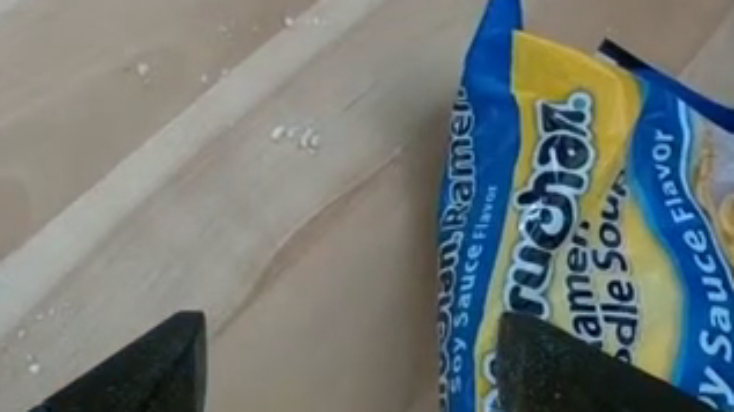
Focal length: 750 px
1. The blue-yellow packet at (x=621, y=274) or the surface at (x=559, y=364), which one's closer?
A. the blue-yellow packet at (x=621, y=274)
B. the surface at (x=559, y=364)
B
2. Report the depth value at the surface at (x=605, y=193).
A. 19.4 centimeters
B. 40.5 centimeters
A
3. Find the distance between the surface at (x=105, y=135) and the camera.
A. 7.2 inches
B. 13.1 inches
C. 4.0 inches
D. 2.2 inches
A
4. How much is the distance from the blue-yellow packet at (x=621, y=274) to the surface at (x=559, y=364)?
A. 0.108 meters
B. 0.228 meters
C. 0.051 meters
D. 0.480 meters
A
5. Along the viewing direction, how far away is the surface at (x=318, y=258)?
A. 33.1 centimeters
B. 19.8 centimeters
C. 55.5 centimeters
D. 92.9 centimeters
B
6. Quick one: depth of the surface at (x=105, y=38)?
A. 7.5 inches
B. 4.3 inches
A
